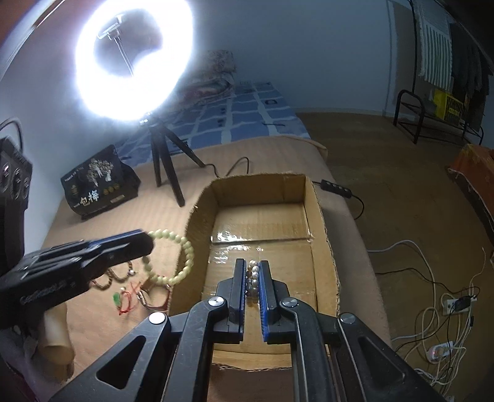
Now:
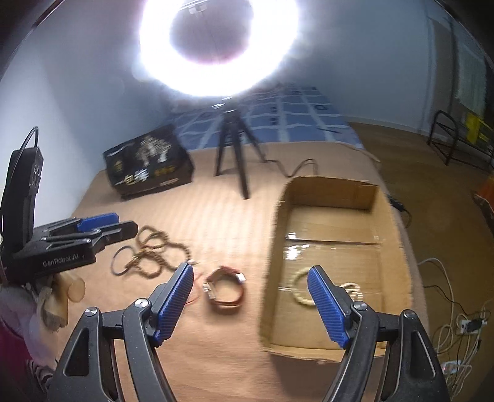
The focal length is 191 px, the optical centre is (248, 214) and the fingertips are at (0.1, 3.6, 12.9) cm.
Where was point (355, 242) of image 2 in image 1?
[286, 238]
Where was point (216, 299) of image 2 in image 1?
[148, 305]
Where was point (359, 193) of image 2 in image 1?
[286, 186]
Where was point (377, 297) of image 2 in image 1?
[310, 298]
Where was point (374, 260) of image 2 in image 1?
[307, 256]
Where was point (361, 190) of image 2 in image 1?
[287, 183]
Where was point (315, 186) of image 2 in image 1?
[236, 185]
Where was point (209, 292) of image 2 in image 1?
[141, 299]
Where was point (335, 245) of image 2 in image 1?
[264, 244]
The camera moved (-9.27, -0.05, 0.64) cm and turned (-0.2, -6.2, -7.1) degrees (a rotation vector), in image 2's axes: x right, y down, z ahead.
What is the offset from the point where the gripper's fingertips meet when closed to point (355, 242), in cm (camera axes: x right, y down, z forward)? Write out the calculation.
Match in image 1: (286, 238)
Lens distortion: too large to triangulate
Depth by eye ≈ 27.0 cm
Right of the camera ≈ 17.3 cm
Down from the camera ≈ 4.5 cm
Offset = (right, down, depth) - fingertips = (17.3, 4.5, 27.0) - (0.1, 3.6, 12.9) = (17.2, 0.9, 14.1) cm
Between the fingers? no
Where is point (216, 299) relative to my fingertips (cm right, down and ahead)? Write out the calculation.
Match in image 1: (148, 305)
Lens distortion: too large to triangulate
Depth by eye ≈ 24.2 cm
Right of the camera ≈ -4.4 cm
Down from the camera ≈ 11.7 cm
Offset = (right, down, depth) - fingertips = (-4.4, 11.7, 24.2) - (0.1, 3.6, 12.9) = (-4.5, 8.1, 11.3) cm
Between the fingers? no
